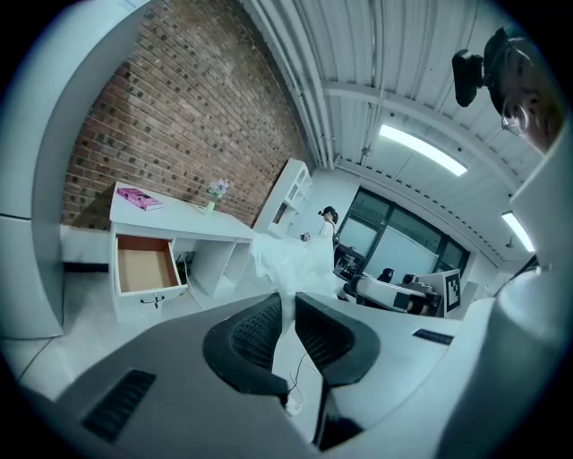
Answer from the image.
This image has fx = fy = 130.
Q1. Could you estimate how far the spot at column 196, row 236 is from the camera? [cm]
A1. 75.5

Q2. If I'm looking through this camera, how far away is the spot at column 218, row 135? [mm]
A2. 1091

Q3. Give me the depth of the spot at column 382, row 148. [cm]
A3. 203.8

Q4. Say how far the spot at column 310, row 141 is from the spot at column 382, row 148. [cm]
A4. 144.6

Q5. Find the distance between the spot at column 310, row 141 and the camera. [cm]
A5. 250.1

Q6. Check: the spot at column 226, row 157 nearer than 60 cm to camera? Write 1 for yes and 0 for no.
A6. 0

